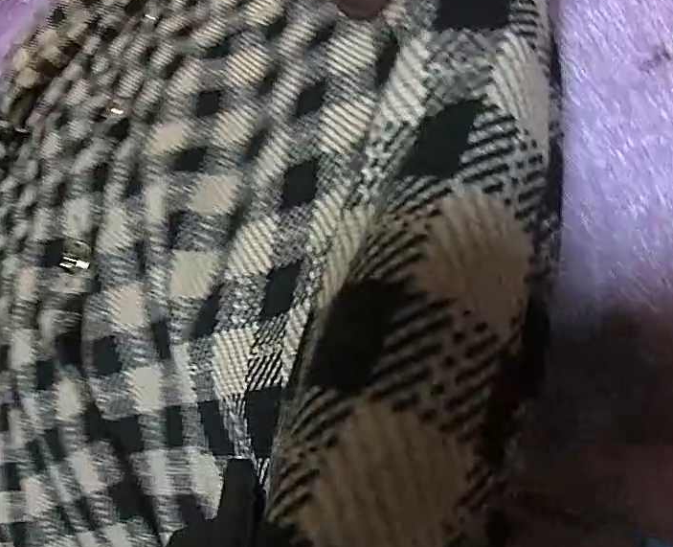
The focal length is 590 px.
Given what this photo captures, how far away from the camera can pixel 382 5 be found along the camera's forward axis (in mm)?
153

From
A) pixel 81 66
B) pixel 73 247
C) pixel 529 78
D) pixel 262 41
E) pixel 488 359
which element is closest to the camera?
pixel 488 359

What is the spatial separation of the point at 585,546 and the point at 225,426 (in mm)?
87

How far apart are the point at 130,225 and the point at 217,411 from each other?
79mm

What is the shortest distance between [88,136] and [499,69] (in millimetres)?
221

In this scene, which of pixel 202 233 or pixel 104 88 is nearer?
pixel 202 233

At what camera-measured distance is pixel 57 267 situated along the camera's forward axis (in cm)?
21.8

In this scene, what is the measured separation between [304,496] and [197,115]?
0.16m

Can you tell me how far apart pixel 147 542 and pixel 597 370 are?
0.13 metres

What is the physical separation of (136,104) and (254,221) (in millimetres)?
126

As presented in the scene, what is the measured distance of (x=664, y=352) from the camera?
3.48 inches

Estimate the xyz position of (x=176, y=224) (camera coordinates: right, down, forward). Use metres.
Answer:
(-0.048, -0.015, 0.173)

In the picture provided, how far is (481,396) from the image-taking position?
6.4 cm

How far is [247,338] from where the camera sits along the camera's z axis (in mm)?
140

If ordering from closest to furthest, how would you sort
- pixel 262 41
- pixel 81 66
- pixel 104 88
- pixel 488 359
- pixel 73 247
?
pixel 488 359 → pixel 262 41 → pixel 73 247 → pixel 104 88 → pixel 81 66

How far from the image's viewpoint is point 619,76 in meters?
0.10

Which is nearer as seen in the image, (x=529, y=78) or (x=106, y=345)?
(x=529, y=78)

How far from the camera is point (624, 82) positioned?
10.2cm

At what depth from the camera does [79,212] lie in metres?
0.22

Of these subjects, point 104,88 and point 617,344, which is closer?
point 617,344

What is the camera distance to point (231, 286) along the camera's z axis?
15.0 cm

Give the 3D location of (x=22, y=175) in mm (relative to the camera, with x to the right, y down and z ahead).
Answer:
(-210, -70, 356)

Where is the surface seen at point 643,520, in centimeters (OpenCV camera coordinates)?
(5.7, 4.3, 9.0)
